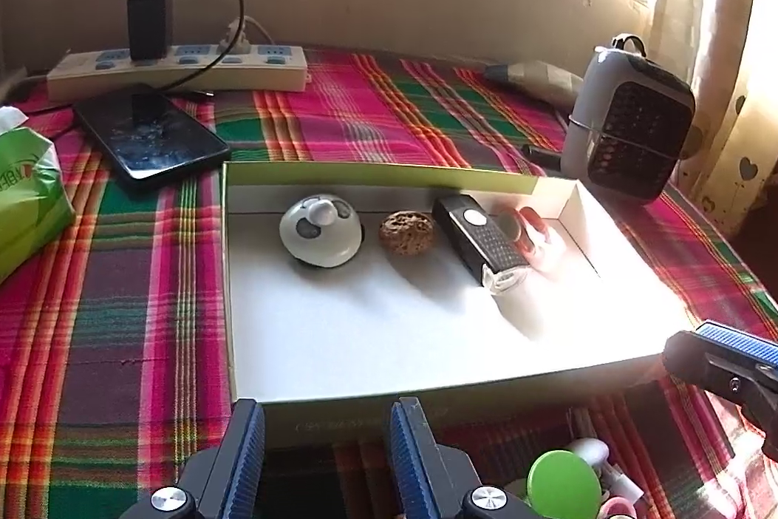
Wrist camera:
Question: An instruction says 'move ___ from the phone to reach the white round gadget' in the camera's view. Which word would make it wrong, right or left?
Answer: left

Question: To drag a cursor across this photo from the phone to the walnut, which way would you move the mouse, left or right?
Answer: right

Question: Which direction, left or right from the camera's perspective, does the green disc travel if someone pushes it directly toward the walnut?
Answer: left

Question: From the viewpoint of someone looking back toward the camera, is the green disc on their left or right?
Answer: left

Question: Does reaching the walnut with the camera take a longer move than reaching the power strip?
Answer: no

Question: Measuring x from the photo's centre, increasing to the left, is the power strip's horizontal error positive or negative?
Answer: positive

